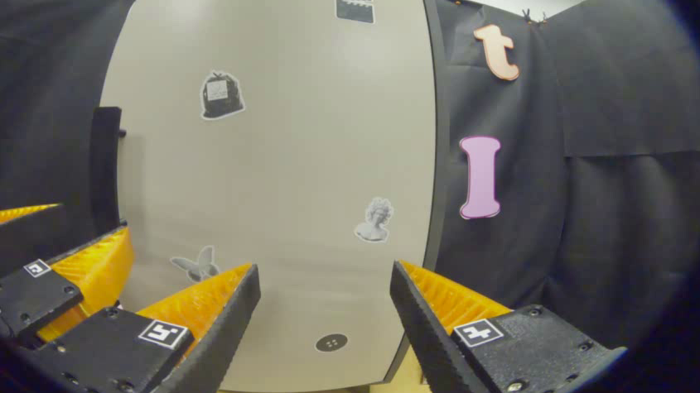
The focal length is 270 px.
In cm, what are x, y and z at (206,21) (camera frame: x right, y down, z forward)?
(-13.7, -19.1, 17.6)

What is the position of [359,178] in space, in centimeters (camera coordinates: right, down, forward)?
(0.9, -1.9, 24.6)

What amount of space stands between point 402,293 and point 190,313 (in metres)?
0.105

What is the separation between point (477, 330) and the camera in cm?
7.6

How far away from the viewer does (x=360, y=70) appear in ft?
0.761

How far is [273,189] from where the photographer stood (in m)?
0.224

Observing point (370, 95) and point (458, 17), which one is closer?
point (370, 95)

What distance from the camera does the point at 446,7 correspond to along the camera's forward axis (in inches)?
28.05

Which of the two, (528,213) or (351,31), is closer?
(351,31)

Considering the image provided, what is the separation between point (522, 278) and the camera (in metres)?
0.790

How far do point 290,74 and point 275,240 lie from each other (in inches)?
6.83

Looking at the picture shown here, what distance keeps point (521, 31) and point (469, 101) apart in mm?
512

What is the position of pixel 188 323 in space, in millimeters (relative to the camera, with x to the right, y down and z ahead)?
(-61, 61, 80)

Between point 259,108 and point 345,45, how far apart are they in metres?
0.114

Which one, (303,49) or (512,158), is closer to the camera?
(303,49)

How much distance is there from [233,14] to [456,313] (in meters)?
0.317

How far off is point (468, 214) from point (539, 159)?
0.361 meters

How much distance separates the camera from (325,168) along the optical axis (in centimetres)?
23.5

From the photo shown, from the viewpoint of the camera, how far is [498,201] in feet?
2.512

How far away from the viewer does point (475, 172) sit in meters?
0.756

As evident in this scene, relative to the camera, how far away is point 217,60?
0.619 feet
